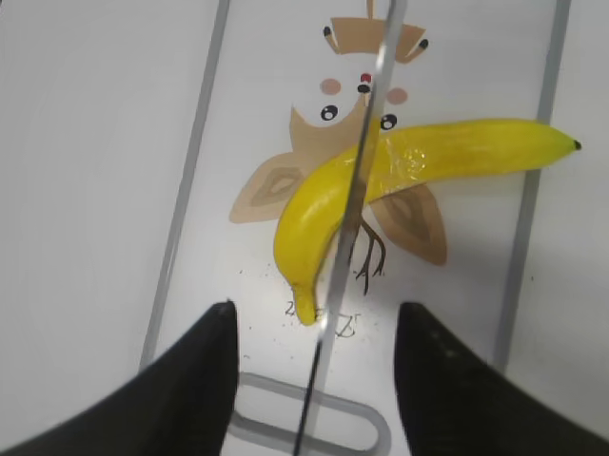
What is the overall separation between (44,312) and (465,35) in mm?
338

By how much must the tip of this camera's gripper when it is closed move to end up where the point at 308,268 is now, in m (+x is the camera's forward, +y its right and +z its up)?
(0.155, -0.001, 0.001)

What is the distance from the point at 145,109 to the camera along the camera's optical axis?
12.90 inches

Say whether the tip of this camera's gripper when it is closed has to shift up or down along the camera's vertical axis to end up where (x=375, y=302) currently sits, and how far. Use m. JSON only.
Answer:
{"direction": "down", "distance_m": 0.022}

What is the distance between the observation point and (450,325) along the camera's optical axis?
0.928 ft

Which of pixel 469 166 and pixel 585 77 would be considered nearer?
pixel 469 166

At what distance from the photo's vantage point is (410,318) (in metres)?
0.107

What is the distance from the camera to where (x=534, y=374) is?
0.918 feet

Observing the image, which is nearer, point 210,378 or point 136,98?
point 210,378

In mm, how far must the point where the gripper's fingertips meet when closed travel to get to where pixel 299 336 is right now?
181

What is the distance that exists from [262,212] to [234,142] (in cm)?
5.1

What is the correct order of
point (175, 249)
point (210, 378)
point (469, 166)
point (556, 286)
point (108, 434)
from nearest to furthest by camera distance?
1. point (108, 434)
2. point (210, 378)
3. point (469, 166)
4. point (556, 286)
5. point (175, 249)

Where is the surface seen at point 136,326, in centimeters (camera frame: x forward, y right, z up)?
(31.8, -11.6, -7.6)

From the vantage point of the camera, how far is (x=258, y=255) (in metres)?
0.303

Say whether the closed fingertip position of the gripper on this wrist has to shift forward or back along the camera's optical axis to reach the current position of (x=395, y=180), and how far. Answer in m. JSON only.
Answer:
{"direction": "forward", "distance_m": 0.145}

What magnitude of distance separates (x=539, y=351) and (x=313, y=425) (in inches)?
5.66

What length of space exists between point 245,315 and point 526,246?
0.585ft

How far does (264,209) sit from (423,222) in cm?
10.2

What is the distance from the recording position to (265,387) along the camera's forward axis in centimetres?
29.7

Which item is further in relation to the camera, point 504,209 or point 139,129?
point 139,129

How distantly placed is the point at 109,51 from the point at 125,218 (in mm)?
120

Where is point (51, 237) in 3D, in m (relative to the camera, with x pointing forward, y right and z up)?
(0.333, -0.180, -0.017)

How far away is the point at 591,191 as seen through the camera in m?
0.281

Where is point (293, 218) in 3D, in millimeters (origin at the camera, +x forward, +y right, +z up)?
(271, -8, -2)

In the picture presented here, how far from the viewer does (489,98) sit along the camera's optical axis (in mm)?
291

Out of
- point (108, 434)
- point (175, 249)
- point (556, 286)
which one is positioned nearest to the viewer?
point (108, 434)

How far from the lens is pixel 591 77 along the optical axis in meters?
0.283
